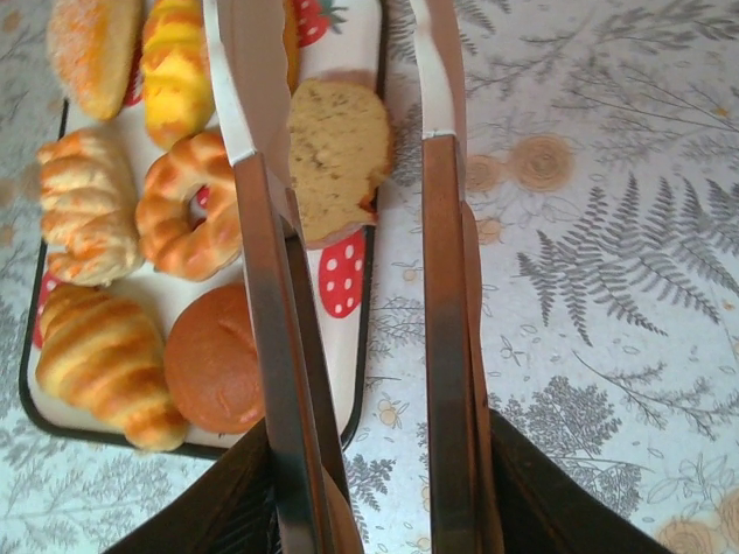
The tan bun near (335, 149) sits 11.4 in from the camera.
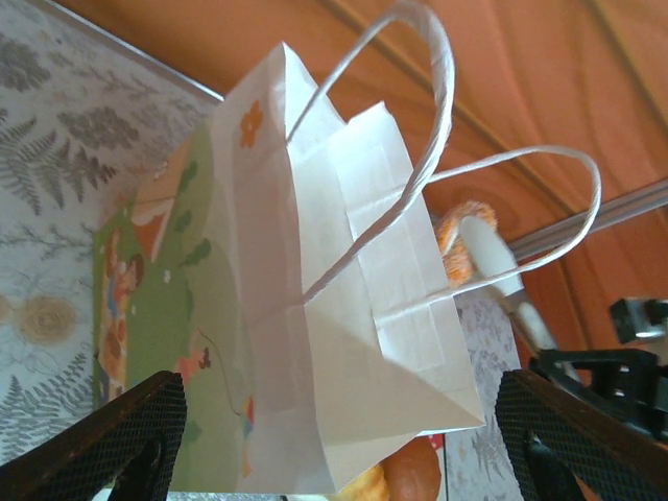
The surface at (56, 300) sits 13.0 in from the camera.
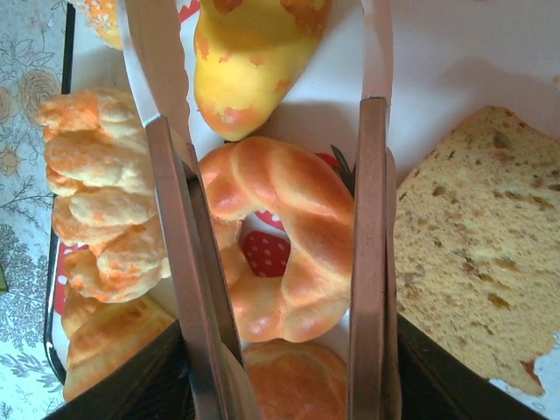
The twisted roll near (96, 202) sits 6.5 in from the camera.
